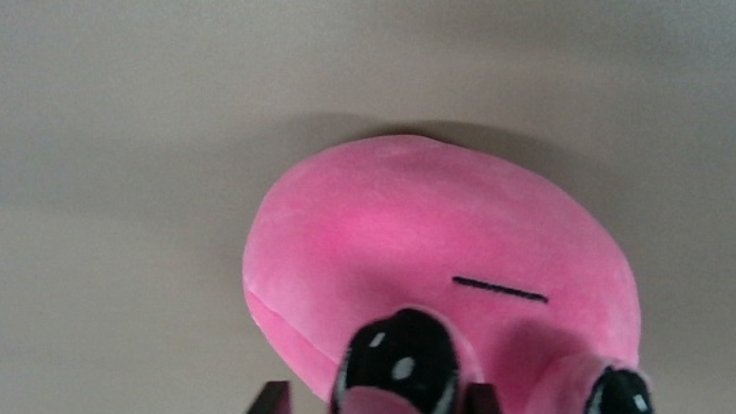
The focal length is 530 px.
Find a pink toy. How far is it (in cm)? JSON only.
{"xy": [416, 267], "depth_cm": 18.3}
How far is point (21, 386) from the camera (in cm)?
36.3
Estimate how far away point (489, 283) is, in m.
0.181
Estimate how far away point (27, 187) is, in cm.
29.4
